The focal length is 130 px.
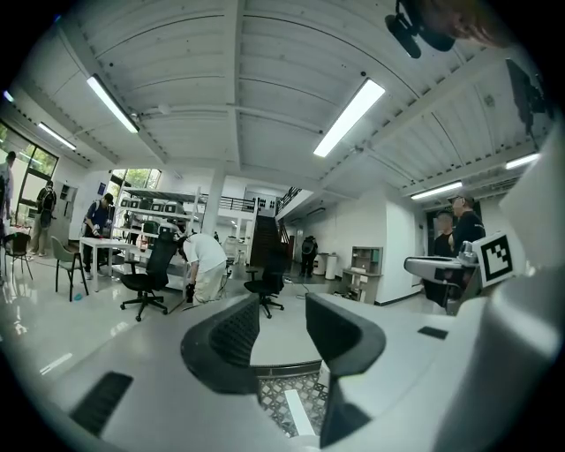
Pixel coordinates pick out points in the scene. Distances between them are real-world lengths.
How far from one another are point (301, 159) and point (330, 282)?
10.224ft

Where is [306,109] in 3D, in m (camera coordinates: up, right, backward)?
(1.560, 0.346, -1.373)

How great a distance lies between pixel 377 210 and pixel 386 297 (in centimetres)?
201.3

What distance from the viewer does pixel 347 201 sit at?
12.795 feet

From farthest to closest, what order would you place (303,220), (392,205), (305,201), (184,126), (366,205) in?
(303,220) → (305,201) → (366,205) → (392,205) → (184,126)

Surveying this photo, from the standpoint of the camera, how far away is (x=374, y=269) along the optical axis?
2537 millimetres

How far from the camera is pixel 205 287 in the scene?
140.9 cm

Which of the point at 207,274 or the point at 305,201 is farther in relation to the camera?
the point at 305,201

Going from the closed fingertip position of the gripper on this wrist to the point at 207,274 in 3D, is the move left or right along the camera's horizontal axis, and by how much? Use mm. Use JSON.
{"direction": "left", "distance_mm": 859}

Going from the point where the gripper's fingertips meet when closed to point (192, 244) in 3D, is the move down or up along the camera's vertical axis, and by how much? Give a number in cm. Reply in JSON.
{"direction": "down", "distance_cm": 14.0}

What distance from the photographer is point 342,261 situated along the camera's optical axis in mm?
3731

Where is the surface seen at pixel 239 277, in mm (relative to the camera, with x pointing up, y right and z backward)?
(-1157, -957, -2990)

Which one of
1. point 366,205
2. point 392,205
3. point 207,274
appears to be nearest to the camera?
point 207,274

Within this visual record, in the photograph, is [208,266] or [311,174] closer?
[208,266]

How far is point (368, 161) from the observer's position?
2.108 meters

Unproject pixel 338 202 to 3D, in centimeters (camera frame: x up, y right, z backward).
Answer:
(91.2, 202.0, -436.0)

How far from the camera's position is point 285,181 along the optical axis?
120.12 inches

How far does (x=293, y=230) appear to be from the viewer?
6.398 metres

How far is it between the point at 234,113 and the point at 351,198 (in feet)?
11.175

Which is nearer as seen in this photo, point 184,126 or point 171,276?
point 184,126

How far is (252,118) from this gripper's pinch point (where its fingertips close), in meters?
2.289

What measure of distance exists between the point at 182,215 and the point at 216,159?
5.105ft

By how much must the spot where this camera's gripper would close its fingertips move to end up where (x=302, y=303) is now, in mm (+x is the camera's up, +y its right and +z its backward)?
(-1483, 450, -2420)

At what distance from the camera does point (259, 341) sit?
1261mm

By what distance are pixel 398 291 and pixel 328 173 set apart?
3315 mm

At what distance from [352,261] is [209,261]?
332.8 centimetres

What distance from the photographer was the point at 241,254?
4.794 metres
